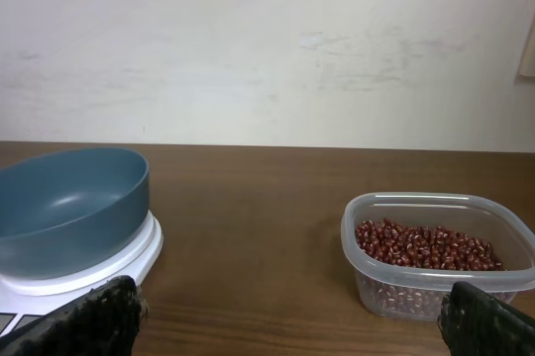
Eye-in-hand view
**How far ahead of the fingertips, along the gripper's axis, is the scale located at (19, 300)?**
About 13.9 centimeters.

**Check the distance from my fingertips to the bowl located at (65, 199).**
Approximately 38.5 centimeters.

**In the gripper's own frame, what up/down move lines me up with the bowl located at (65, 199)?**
The TCP, moving up or down in the gripper frame to center on the bowl located at (65, 199), needs to go 10.6 centimeters down.

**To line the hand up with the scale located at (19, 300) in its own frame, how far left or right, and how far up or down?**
The gripper should go 24.7 centimeters to the left and 14.7 centimeters down.

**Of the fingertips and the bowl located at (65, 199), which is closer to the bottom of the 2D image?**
The fingertips are nearer the bottom of the 2D image than the bowl located at (65, 199).

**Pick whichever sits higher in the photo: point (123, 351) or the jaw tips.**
In the photo, the jaw tips appear higher than point (123, 351).

